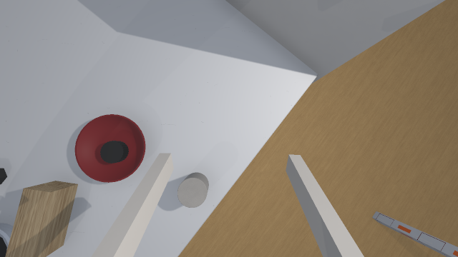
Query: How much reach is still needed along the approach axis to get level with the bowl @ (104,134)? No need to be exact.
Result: 208 millimeters.
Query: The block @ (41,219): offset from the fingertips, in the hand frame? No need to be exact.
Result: 317 millimeters left, 187 millimeters down and 85 millimeters forward.
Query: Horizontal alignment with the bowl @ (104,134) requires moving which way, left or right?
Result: Left.
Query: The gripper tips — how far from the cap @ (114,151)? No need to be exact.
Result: 309 millimeters.
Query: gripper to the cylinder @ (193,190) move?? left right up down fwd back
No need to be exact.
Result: 66 millimeters left, 159 millimeters down and 125 millimeters forward.
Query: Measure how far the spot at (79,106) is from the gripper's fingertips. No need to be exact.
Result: 403 millimeters.
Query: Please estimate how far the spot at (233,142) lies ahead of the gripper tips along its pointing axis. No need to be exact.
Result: 221 millimeters.
